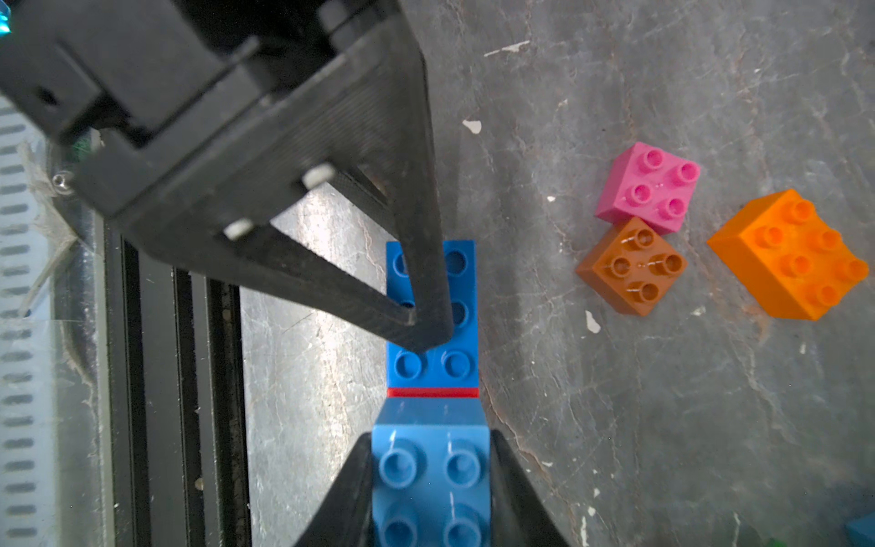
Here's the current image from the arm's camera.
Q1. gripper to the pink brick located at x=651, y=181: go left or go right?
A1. Right, I think.

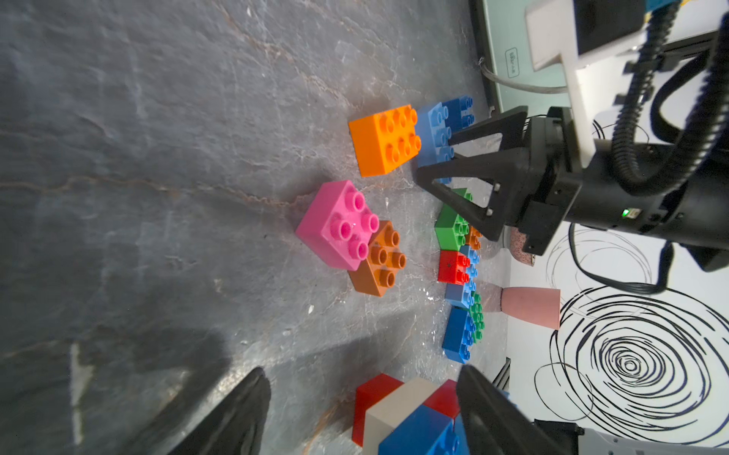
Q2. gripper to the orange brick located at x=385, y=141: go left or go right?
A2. Right, I think.

